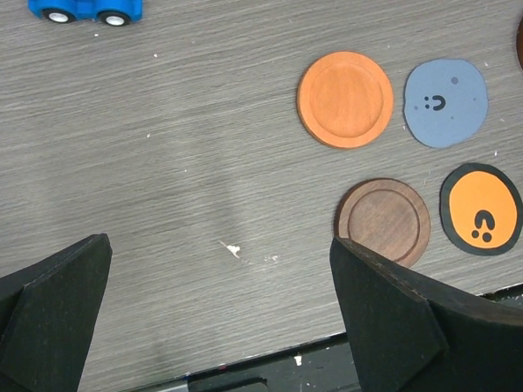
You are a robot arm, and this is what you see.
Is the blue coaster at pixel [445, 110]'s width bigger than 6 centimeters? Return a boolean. true
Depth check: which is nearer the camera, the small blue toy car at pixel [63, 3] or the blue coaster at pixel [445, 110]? Between the small blue toy car at pixel [63, 3] and the blue coaster at pixel [445, 110], the lens is nearest to the small blue toy car.
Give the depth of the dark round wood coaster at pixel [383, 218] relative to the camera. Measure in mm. The dark round wood coaster at pixel [383, 218] appears at a camera distance of 348 millimeters.
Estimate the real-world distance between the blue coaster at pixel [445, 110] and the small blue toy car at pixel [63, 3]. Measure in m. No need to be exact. Measured point to point, the blue coaster at pixel [445, 110] and the small blue toy car at pixel [63, 3] are 0.35 meters apart.
